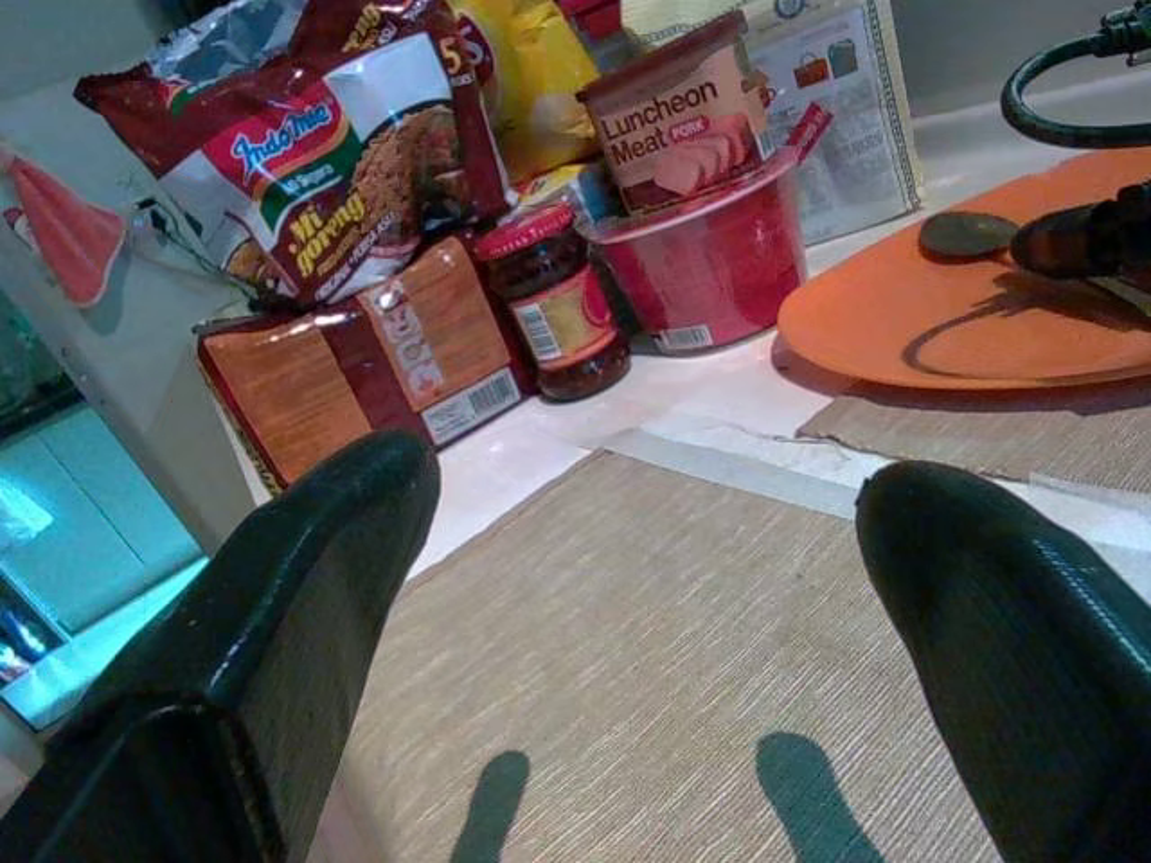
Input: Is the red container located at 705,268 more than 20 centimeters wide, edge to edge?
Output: No
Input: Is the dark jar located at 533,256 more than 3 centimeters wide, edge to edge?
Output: Yes
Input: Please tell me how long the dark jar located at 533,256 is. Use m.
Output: ~0.106 meters
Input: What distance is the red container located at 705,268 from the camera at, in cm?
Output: ~38.5 centimeters
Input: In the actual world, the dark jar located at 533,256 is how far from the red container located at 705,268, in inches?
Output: ~3.7 inches
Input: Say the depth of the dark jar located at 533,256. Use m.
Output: ~0.396 meters
